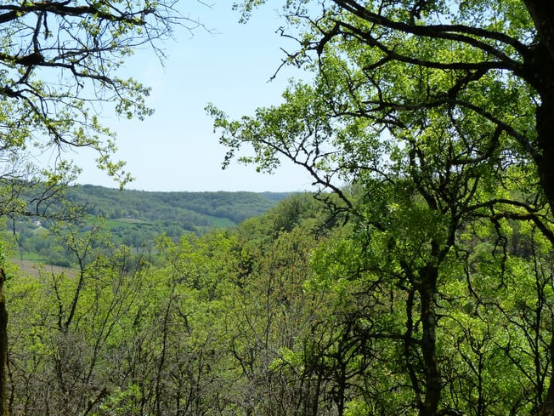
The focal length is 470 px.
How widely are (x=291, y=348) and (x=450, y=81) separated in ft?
37.1

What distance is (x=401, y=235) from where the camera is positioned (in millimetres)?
6802

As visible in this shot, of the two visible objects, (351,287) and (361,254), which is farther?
(351,287)

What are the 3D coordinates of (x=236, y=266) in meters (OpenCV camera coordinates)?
(-2.05, 2.99, 24.04)

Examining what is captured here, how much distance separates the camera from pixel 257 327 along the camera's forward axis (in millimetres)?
19673

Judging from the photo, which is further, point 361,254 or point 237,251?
point 237,251

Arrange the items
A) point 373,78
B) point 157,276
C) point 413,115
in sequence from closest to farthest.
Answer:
point 413,115
point 373,78
point 157,276

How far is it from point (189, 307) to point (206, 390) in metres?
12.1

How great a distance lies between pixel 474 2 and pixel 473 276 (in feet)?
17.2

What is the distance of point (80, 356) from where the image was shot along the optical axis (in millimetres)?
8681

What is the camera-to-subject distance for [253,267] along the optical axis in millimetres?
20880

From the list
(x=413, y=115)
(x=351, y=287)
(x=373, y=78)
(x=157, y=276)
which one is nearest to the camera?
(x=413, y=115)

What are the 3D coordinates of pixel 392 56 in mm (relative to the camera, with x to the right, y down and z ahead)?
(1248, -1627, 5042)

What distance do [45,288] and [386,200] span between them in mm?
21480

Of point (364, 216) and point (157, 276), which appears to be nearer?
point (364, 216)

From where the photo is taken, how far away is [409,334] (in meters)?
6.68

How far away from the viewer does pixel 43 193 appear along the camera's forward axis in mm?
7908

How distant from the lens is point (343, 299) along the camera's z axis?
8.11m

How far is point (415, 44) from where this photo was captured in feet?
25.5

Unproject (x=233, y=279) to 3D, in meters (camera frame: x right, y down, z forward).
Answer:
(-2.24, 3.66, 24.15)

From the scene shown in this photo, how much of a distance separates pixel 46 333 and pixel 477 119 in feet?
43.0

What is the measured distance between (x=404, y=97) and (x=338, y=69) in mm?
1852

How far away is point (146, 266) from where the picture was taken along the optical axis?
1525 cm
